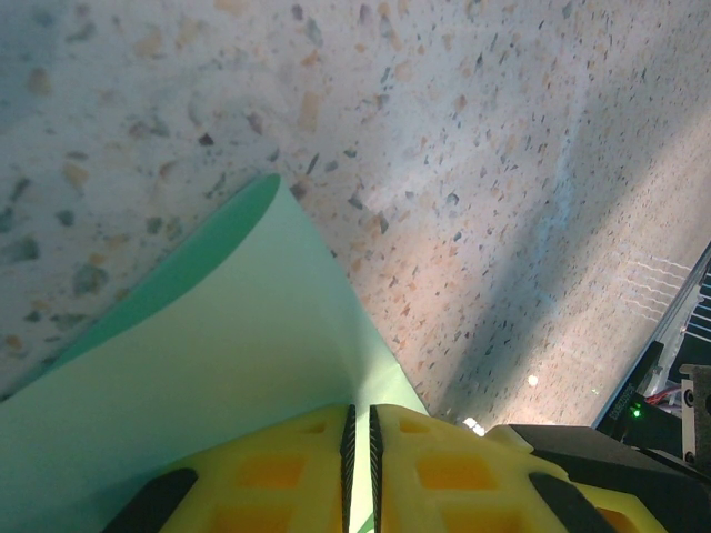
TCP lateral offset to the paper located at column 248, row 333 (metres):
left 0.017
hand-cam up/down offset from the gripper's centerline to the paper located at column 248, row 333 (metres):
up 0.034
